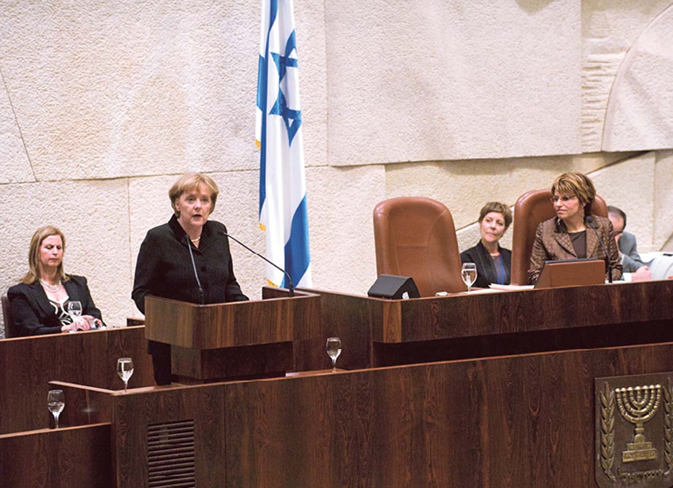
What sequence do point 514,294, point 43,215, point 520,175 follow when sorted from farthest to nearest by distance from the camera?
point 520,175
point 43,215
point 514,294

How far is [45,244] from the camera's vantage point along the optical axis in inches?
441

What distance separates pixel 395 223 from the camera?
10828 millimetres

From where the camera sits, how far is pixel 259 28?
13.1 m

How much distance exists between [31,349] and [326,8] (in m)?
4.86

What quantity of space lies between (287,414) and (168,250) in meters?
0.90

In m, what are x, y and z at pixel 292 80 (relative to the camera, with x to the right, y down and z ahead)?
(-0.25, -0.92, 12.41)

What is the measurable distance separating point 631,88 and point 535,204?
14.6 feet

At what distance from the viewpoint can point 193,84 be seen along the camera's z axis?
12773mm

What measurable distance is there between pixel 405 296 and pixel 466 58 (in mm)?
6084

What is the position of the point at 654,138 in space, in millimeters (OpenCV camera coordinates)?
(2227, -743, 15484)

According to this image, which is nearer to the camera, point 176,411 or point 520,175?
point 176,411

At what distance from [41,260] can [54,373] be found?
6.69 feet

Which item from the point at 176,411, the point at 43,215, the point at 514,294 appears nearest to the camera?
the point at 176,411

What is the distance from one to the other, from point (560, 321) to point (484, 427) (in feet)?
2.45

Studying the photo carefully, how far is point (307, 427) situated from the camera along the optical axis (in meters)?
7.62

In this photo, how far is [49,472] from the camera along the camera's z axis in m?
7.04

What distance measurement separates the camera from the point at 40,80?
1193cm

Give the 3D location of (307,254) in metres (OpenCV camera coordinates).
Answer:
(-0.16, 0.06, 12.43)

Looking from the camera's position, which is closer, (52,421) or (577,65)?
(52,421)

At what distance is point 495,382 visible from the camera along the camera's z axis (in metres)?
8.20

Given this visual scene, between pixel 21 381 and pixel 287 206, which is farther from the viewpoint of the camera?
pixel 287 206

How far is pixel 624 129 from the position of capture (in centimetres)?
1530
